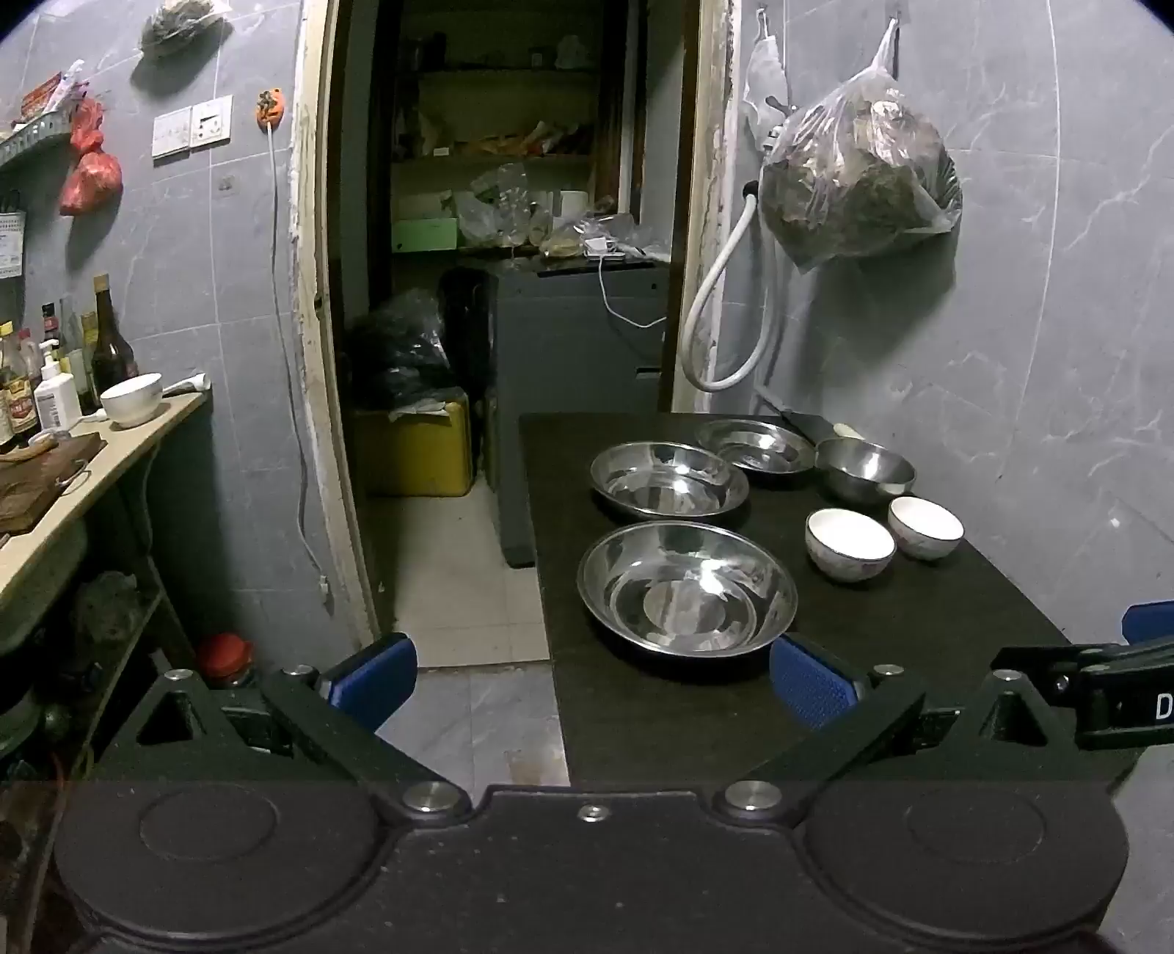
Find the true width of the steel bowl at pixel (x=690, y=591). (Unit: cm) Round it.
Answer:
About 17 centimeters.
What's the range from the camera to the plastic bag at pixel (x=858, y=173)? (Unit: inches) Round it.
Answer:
Roughly 19 inches from the viewpoint.
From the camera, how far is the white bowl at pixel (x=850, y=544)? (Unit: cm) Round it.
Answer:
It's roughly 46 centimeters from the lens.
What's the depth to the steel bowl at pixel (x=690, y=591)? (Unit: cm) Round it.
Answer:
That's 42 centimeters.
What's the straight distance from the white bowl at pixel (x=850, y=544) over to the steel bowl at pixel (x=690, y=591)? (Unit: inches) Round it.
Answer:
approx 7 inches
